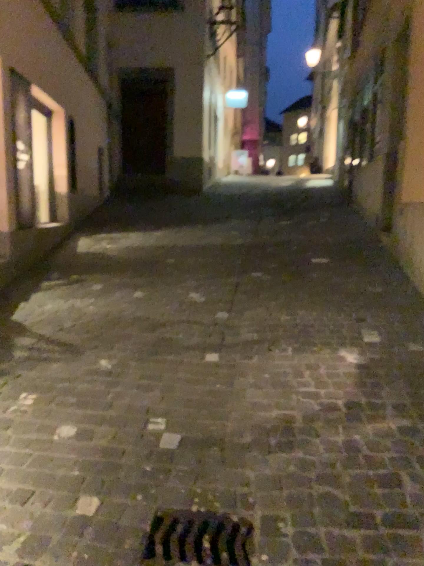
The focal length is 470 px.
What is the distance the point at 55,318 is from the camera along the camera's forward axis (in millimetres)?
3469

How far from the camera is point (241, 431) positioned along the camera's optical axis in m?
2.21

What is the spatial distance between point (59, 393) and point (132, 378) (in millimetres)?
402

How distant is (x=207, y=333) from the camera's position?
10.8ft

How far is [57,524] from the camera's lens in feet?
5.43

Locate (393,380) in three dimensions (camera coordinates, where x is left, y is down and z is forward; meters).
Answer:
(-1.00, 0.57, 2.60)

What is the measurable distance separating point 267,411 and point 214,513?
0.69 metres

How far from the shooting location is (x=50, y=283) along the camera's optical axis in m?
4.27

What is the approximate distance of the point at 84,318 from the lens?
3490mm

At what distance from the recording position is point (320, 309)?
370 centimetres

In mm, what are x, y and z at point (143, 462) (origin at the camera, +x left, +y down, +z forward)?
(285, 781, 2002)

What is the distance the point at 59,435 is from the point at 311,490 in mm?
1123

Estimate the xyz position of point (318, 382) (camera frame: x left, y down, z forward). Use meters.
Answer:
(-0.59, 0.58, 2.61)

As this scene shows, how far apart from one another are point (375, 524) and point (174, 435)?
925 mm

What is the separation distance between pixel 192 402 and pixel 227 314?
4.16ft

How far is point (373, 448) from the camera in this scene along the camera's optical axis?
2037 millimetres

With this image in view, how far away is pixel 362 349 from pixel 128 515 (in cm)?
182

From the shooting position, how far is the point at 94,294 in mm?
4023
